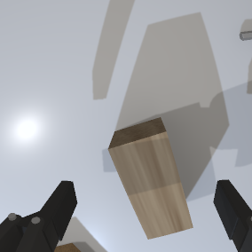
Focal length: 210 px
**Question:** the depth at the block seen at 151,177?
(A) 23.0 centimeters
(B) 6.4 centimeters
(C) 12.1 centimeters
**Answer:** C

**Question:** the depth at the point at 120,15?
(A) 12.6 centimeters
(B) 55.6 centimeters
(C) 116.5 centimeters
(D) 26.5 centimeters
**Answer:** A

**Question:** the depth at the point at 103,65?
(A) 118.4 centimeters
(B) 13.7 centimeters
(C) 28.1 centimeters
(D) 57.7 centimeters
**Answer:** B

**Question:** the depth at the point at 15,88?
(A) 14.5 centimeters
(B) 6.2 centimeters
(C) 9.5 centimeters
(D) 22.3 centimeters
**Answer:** A

